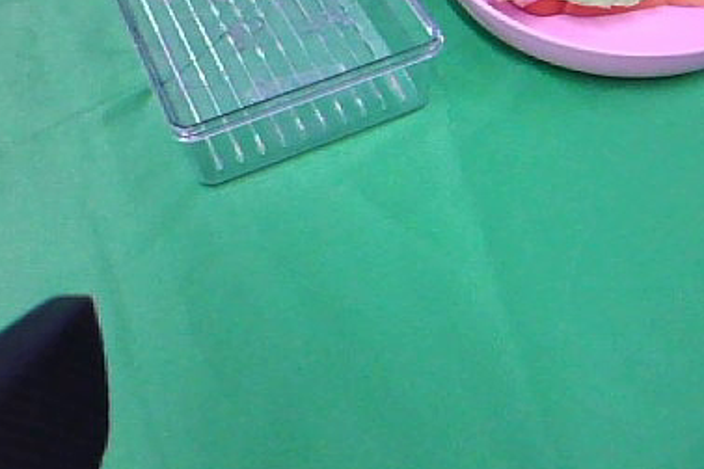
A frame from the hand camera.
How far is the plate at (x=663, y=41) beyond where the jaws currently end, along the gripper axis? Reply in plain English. The approach depth from the fingertips to the plate is about 14.8 inches.
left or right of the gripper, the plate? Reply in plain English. The plate lies to the gripper's right.
